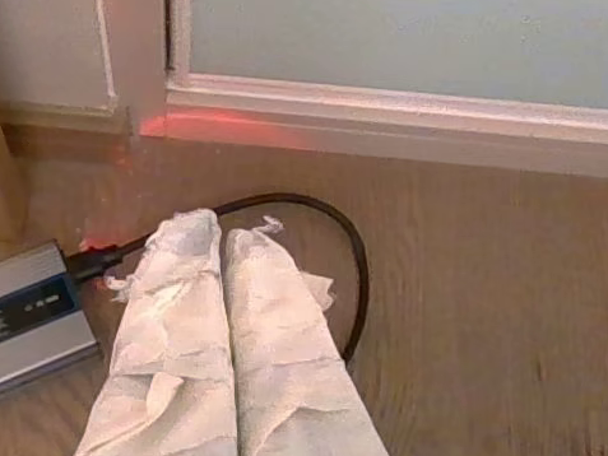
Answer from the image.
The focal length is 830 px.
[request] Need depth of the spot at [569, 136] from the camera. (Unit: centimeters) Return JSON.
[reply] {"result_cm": 82.7}
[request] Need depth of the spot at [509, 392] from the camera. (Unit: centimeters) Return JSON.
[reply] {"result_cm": 77.3}
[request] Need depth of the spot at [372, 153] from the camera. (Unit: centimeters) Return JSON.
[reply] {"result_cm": 84.7}
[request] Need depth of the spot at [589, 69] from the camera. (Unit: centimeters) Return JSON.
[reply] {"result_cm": 76.4}
